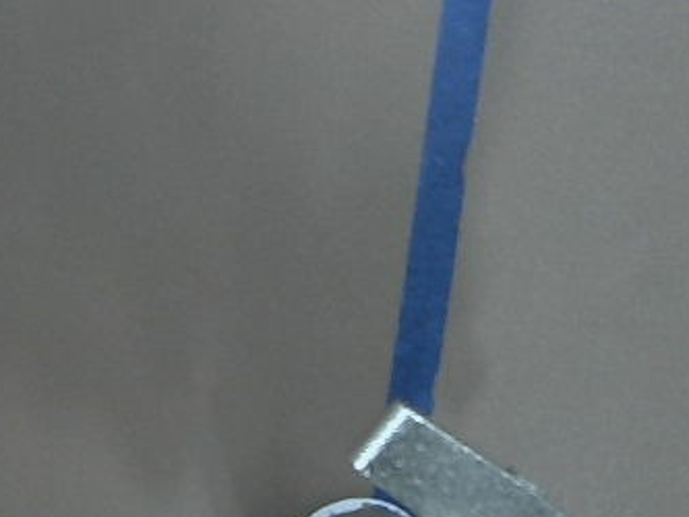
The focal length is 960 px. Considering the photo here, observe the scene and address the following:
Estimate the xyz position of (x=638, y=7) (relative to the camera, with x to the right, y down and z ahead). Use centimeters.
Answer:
(6.2, -5.3, 20.0)

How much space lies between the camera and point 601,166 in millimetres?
203

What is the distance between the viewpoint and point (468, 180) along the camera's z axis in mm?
204

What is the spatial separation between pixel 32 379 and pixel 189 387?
0.112 feet

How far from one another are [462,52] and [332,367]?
73 mm

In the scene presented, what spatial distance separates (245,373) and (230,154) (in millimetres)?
47

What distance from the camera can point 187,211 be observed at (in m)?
0.202

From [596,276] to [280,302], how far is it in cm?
6.7

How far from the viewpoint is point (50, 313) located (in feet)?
0.672

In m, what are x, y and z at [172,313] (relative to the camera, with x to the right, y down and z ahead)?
(-0.036, 0.012, 0.204)

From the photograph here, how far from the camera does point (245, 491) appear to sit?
0.211 meters

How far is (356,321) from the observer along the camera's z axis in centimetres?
20.6

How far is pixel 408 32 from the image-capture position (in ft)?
0.657

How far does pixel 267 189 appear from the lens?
0.201m

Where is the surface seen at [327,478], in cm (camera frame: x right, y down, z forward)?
(-0.4, 4.8, 21.3)

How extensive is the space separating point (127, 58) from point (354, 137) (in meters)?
0.051

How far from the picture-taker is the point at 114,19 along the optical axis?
19.7 centimetres
